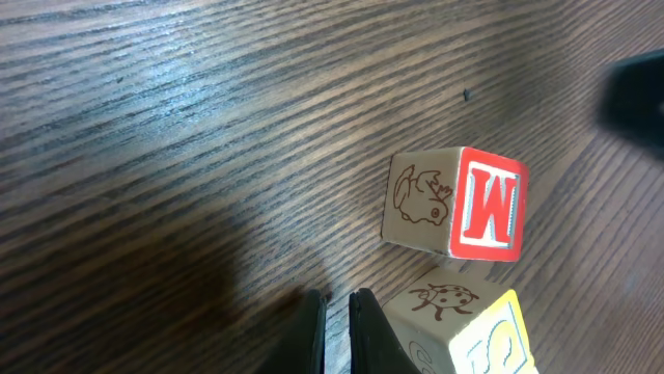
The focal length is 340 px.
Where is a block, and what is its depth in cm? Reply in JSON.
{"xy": [458, 187], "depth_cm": 8.8}
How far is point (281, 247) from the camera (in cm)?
9.9
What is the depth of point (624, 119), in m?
0.079
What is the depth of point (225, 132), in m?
0.091
